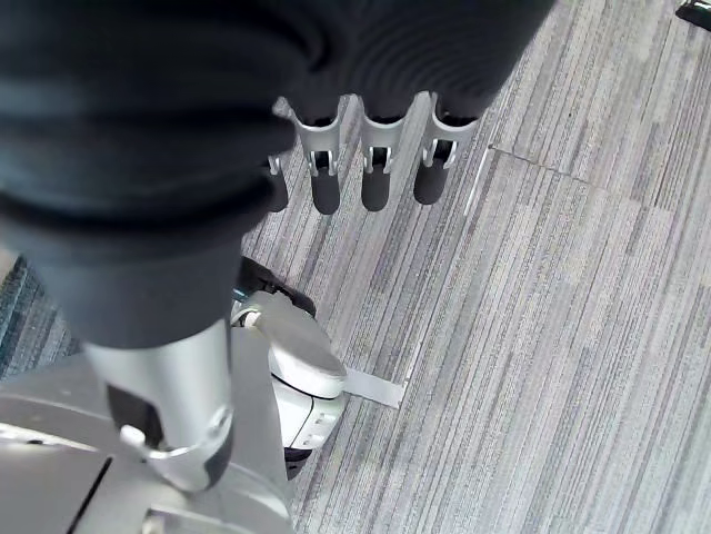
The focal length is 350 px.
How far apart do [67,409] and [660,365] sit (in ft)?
2.649

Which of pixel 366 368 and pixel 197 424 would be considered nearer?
pixel 197 424

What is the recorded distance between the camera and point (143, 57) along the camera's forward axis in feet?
0.130

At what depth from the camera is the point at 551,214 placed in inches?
23.19

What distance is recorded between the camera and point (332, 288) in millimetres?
575

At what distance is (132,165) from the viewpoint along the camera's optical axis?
0.045 meters

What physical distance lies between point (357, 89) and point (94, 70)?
0.149ft

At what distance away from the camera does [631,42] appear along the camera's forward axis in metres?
0.593

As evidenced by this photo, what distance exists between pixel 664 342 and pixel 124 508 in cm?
79.8

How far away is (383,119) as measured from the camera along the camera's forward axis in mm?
129

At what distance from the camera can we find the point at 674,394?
1.963ft

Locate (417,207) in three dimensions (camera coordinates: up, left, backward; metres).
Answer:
(0.127, -0.130, -0.581)

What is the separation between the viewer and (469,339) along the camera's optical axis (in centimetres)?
58.5

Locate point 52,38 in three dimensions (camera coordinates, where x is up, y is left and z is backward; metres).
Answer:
(0.025, 0.030, -0.036)

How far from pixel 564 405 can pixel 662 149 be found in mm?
467

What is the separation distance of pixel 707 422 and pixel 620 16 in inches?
28.28

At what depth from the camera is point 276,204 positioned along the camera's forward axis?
18.4 centimetres

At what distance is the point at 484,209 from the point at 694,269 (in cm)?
38.3

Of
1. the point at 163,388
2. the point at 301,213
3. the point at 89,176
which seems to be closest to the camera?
the point at 89,176

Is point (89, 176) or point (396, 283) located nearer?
point (89, 176)

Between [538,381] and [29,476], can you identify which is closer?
[29,476]

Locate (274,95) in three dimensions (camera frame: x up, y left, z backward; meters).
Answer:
(0.029, 0.010, -0.054)

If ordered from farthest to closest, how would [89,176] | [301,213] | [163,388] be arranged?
[301,213] > [163,388] > [89,176]
